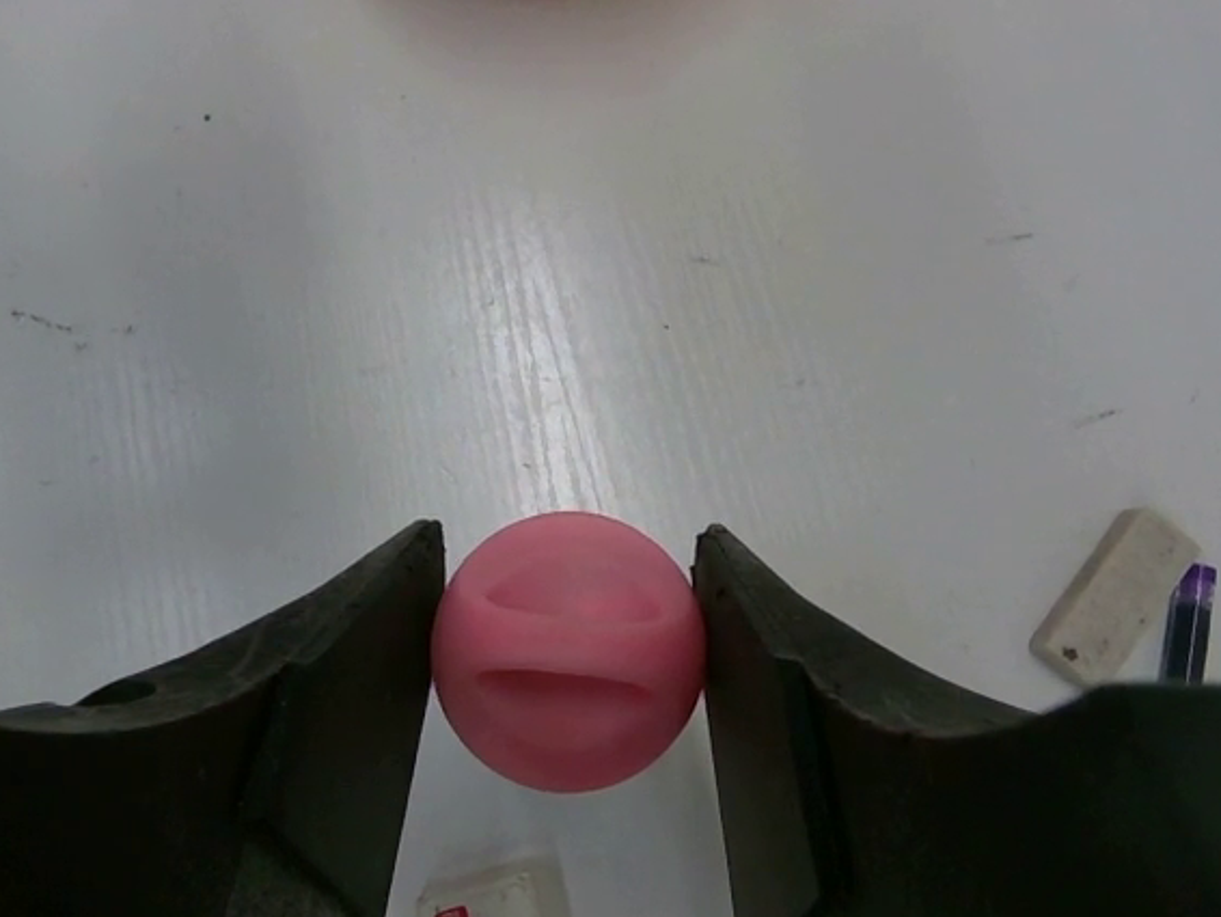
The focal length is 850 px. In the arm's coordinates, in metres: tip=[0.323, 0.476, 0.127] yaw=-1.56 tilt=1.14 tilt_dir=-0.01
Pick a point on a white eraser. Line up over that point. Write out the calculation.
White eraser: at (1114, 600)
Where the gripper would land: (565, 542)
Error right in the picture ≈ 0.157 m
Error up in the picture ≈ -0.003 m
Picture right, in the arm's axes = (cos(yaw), sin(yaw)) = (cos(-1.56), sin(-1.56)) = (0.011, -1.000)
Picture up, in the arm's axes = (-sin(yaw), cos(yaw)) = (1.000, 0.011)
Move = error right · picture right + error up · picture up = 0.157 · (0.011, -1.000) + (-0.003) · (1.000, 0.011) = (-0.001, -0.157) m
Goal = tip + move = (0.323, 0.476) + (-0.001, -0.157) = (0.322, 0.319) m
Length of the move = √((-0.001)² + (-0.157)²) = 0.157 m
Already lined up (within 0.02 m)? 0.157 ≥ 0.02, so no
